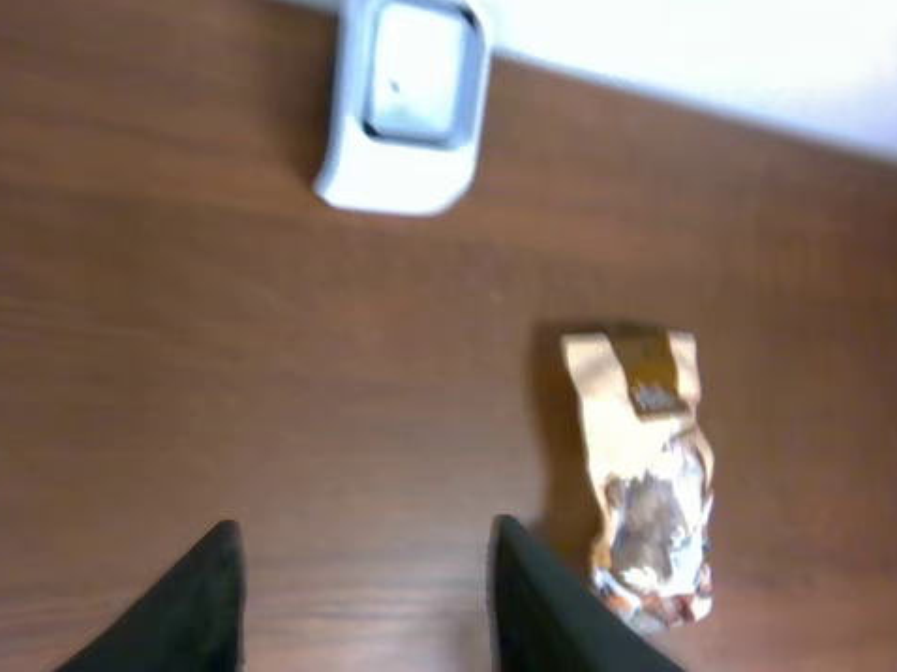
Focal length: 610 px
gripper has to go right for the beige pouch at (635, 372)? yes
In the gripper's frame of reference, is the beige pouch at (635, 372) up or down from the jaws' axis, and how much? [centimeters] 16.0 centimeters down
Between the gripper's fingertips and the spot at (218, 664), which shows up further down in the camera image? the spot at (218, 664)
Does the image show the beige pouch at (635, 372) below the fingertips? no
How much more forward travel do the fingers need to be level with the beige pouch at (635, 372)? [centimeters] roughly 33.8 centimeters
